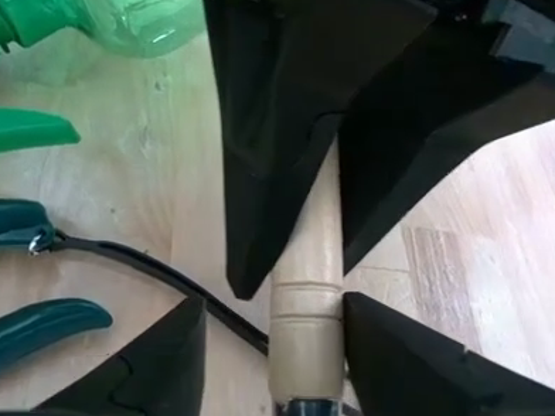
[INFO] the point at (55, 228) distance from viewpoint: 0.137 m
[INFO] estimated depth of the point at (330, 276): 0.100 m
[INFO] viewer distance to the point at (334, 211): 0.108 m
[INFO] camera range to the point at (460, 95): 0.099 m
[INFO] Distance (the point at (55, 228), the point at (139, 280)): 0.031 m
